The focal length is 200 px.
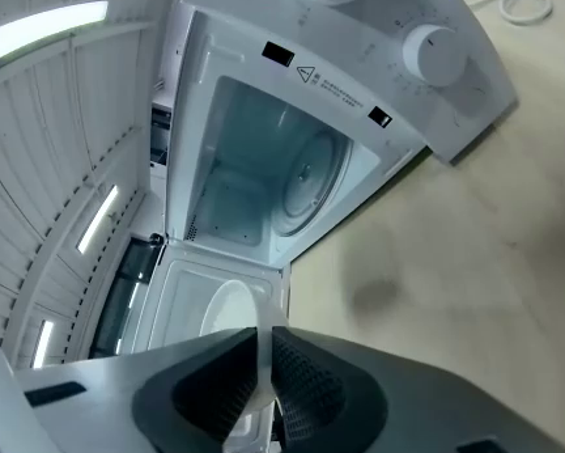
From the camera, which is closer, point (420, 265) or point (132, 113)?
point (420, 265)

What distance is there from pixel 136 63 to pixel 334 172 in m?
3.85

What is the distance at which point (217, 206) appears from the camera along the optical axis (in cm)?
42.1

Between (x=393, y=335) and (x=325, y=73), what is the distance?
0.817 ft

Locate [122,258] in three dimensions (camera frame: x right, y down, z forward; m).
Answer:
(-3.382, 0.674, 3.428)

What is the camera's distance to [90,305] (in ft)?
8.34

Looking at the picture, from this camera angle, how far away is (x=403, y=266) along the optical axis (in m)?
0.20

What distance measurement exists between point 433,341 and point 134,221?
194.99 inches

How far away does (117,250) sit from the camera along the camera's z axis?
326.5 cm

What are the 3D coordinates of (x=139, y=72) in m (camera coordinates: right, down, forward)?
(-2.263, -2.522, 2.270)

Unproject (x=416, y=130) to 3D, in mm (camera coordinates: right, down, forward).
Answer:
(113, -80, 141)

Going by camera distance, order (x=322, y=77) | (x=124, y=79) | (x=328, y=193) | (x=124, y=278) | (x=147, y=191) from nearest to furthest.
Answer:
(x=322, y=77), (x=328, y=193), (x=124, y=79), (x=124, y=278), (x=147, y=191)

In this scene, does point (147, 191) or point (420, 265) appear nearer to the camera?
point (420, 265)

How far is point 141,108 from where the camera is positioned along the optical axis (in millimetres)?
2754

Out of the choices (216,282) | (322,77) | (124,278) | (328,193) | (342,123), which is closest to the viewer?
(322,77)

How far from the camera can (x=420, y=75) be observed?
0.10 m

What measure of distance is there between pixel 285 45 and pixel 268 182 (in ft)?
1.35

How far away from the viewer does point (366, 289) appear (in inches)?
9.05

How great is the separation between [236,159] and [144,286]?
13.917 ft

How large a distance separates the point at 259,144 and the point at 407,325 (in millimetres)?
447

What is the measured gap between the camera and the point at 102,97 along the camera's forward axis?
176.4cm

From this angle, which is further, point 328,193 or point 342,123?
point 328,193

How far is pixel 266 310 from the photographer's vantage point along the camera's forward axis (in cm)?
11.9
